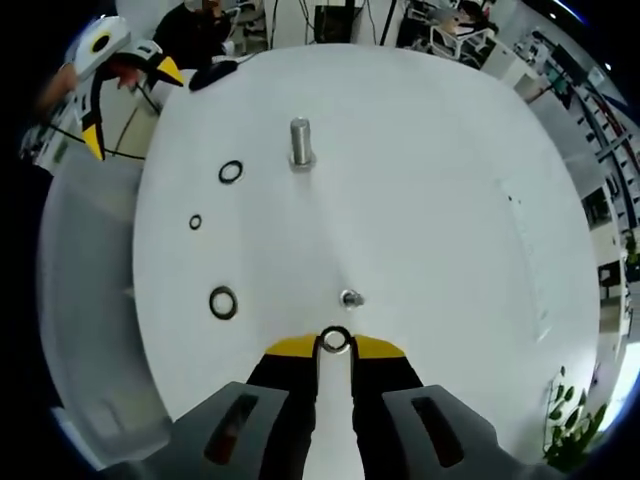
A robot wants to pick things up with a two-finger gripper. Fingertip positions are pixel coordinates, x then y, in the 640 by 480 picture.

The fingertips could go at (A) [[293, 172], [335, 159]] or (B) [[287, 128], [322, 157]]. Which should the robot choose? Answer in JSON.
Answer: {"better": "B", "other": "misses"}

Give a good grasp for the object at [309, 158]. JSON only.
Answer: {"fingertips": [[282, 153], [320, 136]]}

